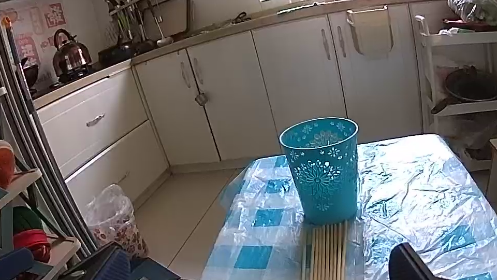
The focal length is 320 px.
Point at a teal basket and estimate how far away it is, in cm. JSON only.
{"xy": [320, 148], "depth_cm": 47.3}
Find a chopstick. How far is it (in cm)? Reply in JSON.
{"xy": [320, 279], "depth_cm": 43.2}
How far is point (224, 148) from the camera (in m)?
1.771
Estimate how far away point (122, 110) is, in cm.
160.3
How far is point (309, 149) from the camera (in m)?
0.478
